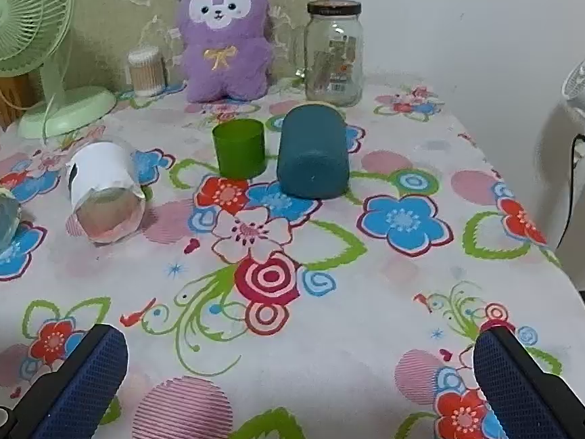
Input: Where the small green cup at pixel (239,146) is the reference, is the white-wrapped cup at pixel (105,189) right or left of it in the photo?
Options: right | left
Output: left
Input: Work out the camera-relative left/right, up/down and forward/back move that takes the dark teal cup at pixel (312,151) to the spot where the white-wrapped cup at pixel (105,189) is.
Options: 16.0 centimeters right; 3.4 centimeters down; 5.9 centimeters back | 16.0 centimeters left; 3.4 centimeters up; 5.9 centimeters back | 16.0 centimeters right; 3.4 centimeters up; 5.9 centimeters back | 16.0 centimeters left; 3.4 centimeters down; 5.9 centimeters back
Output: 16.0 centimeters left; 3.4 centimeters down; 5.9 centimeters back
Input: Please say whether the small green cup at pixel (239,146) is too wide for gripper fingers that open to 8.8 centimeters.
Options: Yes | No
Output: No
